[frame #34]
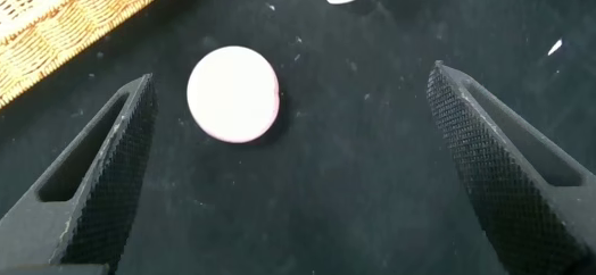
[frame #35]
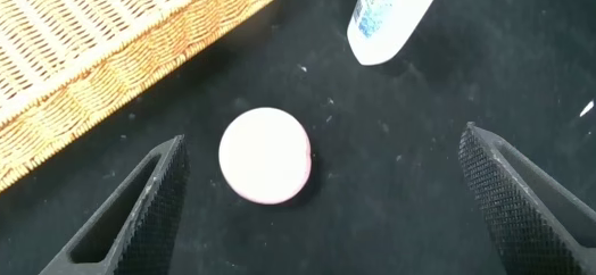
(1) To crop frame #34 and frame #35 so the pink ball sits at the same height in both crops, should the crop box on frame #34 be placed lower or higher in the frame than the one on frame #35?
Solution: higher
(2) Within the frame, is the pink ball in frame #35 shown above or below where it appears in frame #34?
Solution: below
